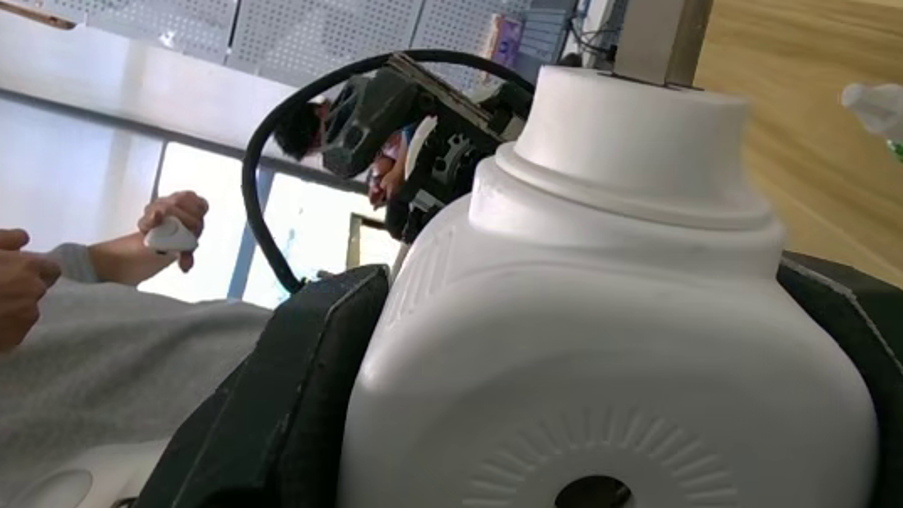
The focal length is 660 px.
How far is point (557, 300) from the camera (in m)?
0.06
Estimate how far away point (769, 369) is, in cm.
6.4
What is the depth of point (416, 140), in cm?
20.6
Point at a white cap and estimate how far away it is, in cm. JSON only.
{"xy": [895, 111], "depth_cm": 32.6}
